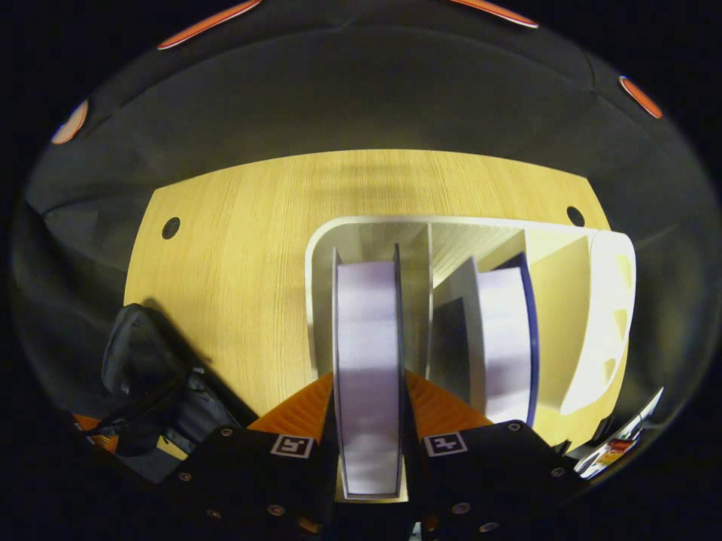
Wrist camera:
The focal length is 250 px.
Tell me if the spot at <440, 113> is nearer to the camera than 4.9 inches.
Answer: nope
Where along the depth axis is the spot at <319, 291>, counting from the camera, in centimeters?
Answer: I'd estimate 18.2 centimeters.
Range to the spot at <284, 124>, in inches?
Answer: 11.5 inches from the camera.
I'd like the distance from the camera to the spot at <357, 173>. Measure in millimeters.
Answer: 393 millimeters or so.
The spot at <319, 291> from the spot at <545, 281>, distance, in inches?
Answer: 9.9 inches
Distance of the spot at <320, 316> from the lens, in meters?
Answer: 0.184 meters from the camera.
